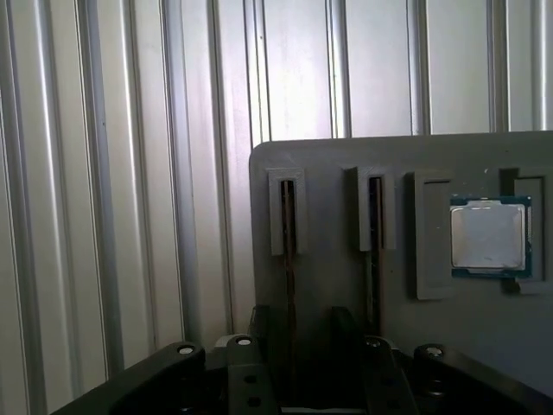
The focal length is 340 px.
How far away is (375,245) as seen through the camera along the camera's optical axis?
14.0cm

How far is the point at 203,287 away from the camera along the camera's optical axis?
16.9cm

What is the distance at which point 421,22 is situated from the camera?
0.165 metres

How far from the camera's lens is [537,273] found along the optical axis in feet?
0.508

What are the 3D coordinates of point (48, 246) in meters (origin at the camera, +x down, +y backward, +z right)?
(0.017, -0.167, -0.113)

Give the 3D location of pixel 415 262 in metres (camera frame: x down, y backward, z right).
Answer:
(0.024, -0.160, 0.065)

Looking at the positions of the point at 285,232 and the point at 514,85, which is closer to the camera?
the point at 285,232

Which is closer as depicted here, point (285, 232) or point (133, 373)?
point (133, 373)

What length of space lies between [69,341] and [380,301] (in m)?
0.154

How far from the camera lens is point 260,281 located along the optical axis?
0.531 ft

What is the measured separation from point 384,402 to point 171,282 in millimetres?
119

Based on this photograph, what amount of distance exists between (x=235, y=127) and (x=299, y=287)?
8.2 cm

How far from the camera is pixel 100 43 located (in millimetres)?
162

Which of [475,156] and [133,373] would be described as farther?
[475,156]

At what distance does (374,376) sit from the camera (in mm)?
90

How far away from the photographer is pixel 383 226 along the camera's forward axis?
0.455 ft

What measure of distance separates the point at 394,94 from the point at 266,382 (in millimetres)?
141

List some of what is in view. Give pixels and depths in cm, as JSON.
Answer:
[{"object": "grey parts holder", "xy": [328, 164], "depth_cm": 15.8}]
